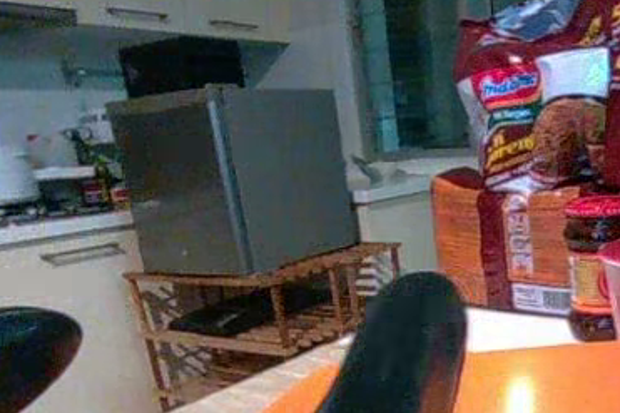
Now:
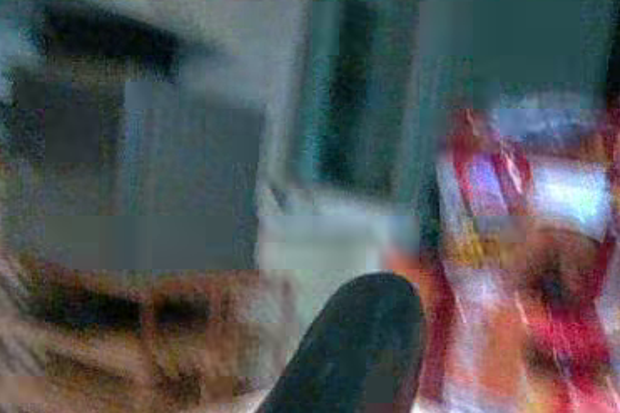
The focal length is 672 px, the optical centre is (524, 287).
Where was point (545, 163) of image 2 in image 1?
[547, 48]
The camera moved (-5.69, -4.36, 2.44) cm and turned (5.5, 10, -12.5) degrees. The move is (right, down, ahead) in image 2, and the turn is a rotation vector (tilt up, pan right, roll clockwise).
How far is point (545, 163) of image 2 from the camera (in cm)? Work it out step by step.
Same point in image 1: (547, 48)
Lens distortion: small
With the camera's turn undone = (547, 48) rotated by (-5.5, -10, 12.5) degrees = (474, 115)
Disparity in x = 474 − 545 = -71 px
Pixels from centre = 474 − 524 = -50 px
Depth = (focal length × move right − pixels from centre × move ahead) ÷ disparity = (672 × (-5.69) − (-50) × 2.44) ÷ (-71) = (-3823.68 − (-122)) ÷ (-71) = -3701.68 ÷ (-71) = 52.1 cm
